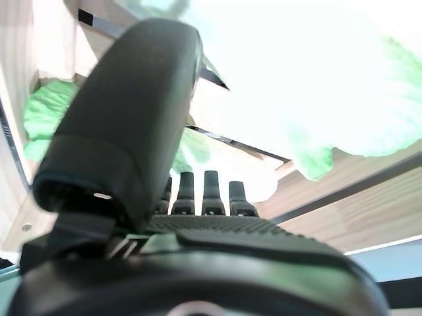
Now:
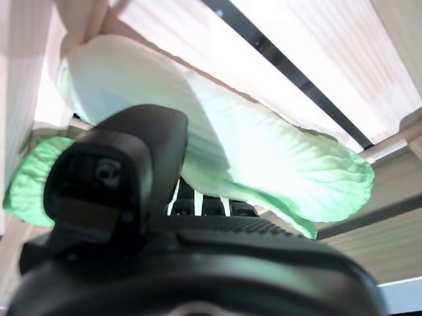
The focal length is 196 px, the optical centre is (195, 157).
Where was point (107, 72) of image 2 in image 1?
out of view
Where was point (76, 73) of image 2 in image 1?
out of view
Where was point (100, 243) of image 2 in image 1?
on the gripper
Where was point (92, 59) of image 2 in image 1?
out of view
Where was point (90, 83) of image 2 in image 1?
out of view
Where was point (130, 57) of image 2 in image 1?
out of view
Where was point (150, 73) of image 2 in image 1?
out of view
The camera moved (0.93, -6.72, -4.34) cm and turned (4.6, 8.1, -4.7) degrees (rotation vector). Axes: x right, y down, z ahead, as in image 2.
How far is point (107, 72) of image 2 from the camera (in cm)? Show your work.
In image 1: out of view, so can't triangulate
Estimated depth ≈ 12.6 cm
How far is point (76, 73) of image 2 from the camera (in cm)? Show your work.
In image 1: out of view, so can't triangulate
Estimated depth ≈ 12.6 cm
